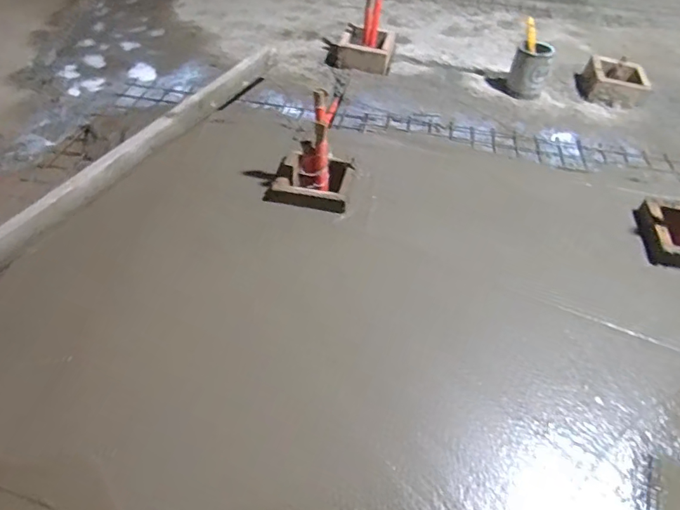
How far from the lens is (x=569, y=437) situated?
0.638 meters

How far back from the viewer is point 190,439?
0.633 m

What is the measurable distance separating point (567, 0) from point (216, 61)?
1492mm

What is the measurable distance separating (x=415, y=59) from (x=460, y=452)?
131.3 cm

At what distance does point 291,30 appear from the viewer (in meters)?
1.639

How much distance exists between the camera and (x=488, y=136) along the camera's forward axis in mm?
1201

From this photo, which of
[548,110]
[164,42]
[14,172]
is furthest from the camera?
[164,42]

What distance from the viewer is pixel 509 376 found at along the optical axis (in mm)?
684

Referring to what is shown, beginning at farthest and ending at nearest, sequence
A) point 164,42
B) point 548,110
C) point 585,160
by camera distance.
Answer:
point 164,42 > point 548,110 > point 585,160

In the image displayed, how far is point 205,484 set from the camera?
1.950ft

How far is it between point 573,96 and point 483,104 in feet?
0.989

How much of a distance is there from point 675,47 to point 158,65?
1.851m

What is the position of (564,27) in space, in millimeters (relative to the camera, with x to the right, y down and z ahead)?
(887, -900, 1799)

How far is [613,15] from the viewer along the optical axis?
1.863m

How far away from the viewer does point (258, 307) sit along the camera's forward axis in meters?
0.777

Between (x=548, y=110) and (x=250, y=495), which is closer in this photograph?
(x=250, y=495)

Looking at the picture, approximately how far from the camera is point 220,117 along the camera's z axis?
3.755ft

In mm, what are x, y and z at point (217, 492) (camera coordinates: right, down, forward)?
(-159, 308, 590)

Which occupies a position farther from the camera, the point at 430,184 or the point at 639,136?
the point at 639,136

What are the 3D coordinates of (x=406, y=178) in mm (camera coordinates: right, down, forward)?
(148, -171, 1014)

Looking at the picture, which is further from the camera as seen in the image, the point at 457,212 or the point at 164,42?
the point at 164,42

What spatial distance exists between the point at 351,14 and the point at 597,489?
174.1cm

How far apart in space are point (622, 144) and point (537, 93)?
278 mm
